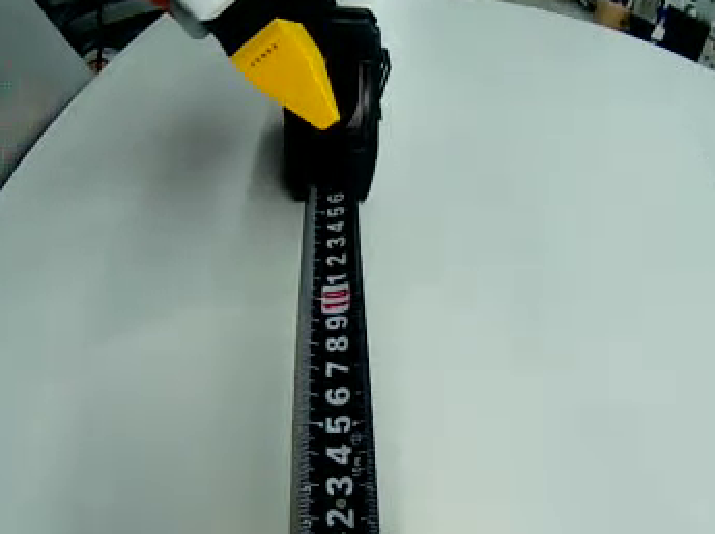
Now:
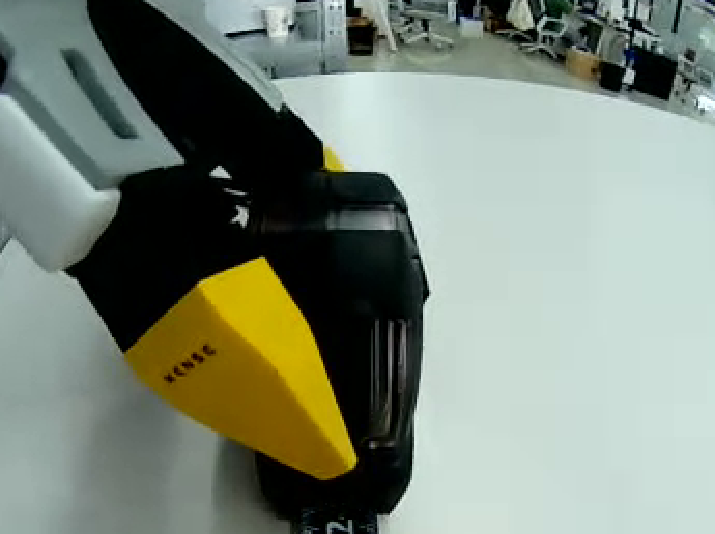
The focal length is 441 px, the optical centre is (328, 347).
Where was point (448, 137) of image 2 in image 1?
[442, 33]
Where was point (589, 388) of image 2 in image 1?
[518, 168]
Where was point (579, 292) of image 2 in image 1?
[522, 123]
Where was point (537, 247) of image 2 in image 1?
[495, 97]
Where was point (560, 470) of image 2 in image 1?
[489, 201]
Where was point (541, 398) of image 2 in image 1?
[480, 166]
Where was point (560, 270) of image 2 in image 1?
[510, 110]
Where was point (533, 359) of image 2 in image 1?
[477, 148]
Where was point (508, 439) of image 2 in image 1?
[453, 181]
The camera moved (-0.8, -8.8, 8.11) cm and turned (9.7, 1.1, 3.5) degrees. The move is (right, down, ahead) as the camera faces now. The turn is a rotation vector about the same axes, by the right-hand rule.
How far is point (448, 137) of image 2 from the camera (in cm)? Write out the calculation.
Same point in image 1: (442, 33)
Lens distortion: too large to triangulate
Depth by eye ~ 31.9 cm
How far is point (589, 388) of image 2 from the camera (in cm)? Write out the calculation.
Same point in image 1: (518, 168)
Lens distortion: too large to triangulate
Depth by eye ~ 15.9 cm
